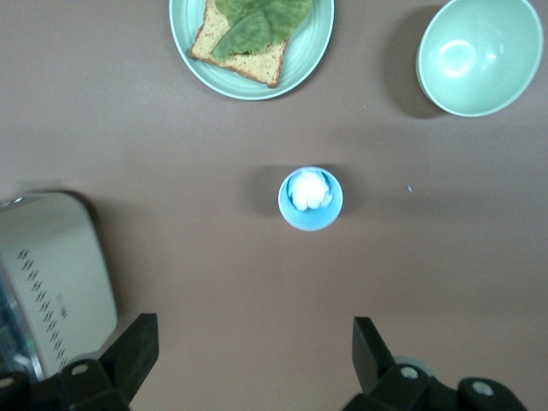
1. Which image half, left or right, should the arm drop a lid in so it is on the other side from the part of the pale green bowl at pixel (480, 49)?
left
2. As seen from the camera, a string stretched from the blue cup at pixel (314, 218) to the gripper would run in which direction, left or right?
left
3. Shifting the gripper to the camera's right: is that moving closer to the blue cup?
yes
